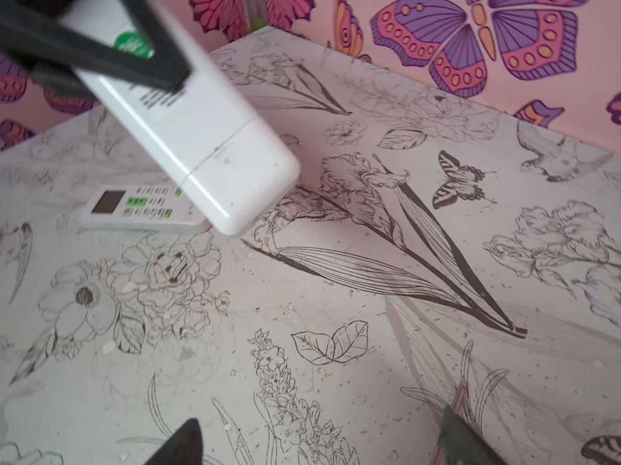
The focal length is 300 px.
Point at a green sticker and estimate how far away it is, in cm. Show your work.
Position in the image: (129, 41)
Endpoints: (117, 37), (152, 49)
Size in pixels = sqrt((152 - 117)^2 + (49 - 37)^2) = 37 px
True size ≈ 1.8 cm
Depth = focal length * true size / size in pixels = 300 * 1.8 / 37 = 14.6 cm
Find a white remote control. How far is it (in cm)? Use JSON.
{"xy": [123, 206], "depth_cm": 33.7}
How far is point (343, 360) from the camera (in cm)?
24.8
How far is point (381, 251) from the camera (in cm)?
30.5
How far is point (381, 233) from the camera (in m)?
0.318
